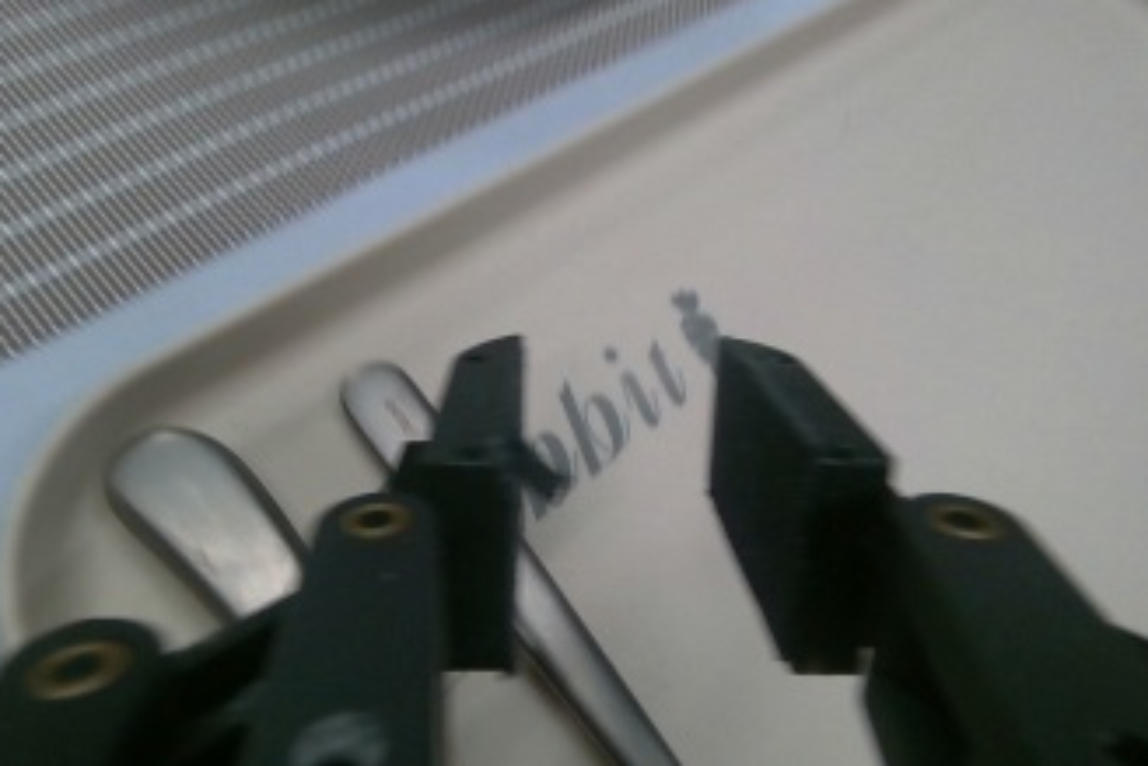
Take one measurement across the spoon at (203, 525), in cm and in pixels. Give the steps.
Real span ≈ 1.5 cm
Endpoints: (174, 554), (251, 478)
Apparent span = √((251 − 174)² + (554 − 478)²) = 108 px
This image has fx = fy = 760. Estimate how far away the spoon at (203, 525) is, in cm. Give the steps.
Depth = focal length × real span ÷ apparent span = 760 × 1.5 ÷ 108 = 10.6 cm
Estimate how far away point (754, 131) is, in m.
0.192
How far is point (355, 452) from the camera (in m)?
0.130
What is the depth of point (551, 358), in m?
0.147
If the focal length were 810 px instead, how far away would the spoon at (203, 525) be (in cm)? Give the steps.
Depth = focal length × real span ÷ apparent span = 810 × 1.5 ÷ 108 = 11.2 cm
